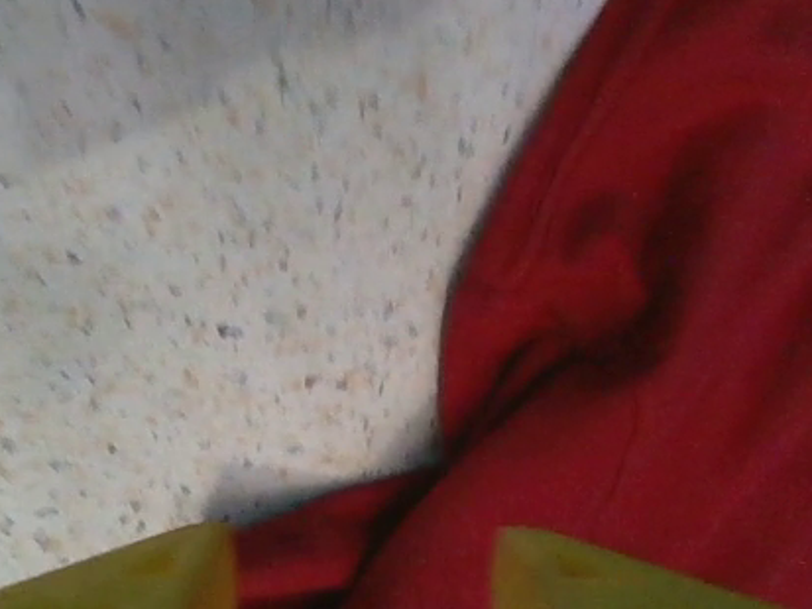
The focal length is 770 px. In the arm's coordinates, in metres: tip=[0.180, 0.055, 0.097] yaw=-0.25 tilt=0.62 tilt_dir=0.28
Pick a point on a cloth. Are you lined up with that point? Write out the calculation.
Cloth: at (775, 42)
Where the gripper would land, going straight down: (151, 381)
Gap right in the image ~ 0.203 m
Gap up in the image ~ 0.085 m
Image right, in the arm's axes = (cos(yaw), sin(yaw)) = (cos(-0.25), sin(-0.25)) = (0.969, -0.247)
Image up, in the arm's axes = (-sin(yaw), cos(yaw)) = (0.247, 0.969)
Move = gap right * image right + gap up * image up = 0.203 * (0.969, -0.247) + 0.085 * (0.247, 0.969) = (0.218, 0.032) m
Target = tip + move = (0.180, 0.055) + (0.218, 0.032) = (0.398, 0.087) m
Distance to move = sqrt(0.218**2 + 0.032**2) = 0.220 m
Lined up (within 0.02 m)? 0.220 >= 0.02, so no
